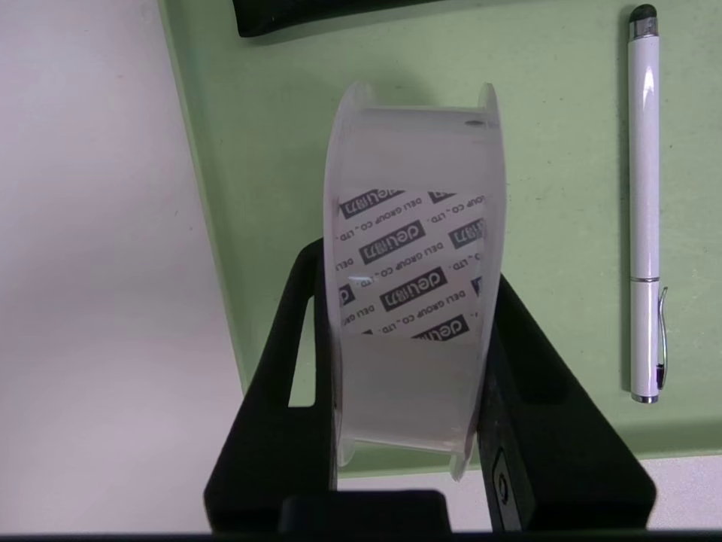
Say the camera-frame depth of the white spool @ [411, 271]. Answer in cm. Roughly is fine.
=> It's roughly 13 cm from the lens.
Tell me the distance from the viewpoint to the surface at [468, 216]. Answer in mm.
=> I'd estimate 125 mm.
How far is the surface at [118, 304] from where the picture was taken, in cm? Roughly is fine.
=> Its depth is about 22 cm.
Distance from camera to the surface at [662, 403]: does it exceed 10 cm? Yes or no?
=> Yes
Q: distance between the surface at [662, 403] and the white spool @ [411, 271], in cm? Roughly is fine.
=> They're about 13 cm apart.
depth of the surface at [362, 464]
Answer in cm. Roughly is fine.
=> It's roughly 21 cm from the lens.
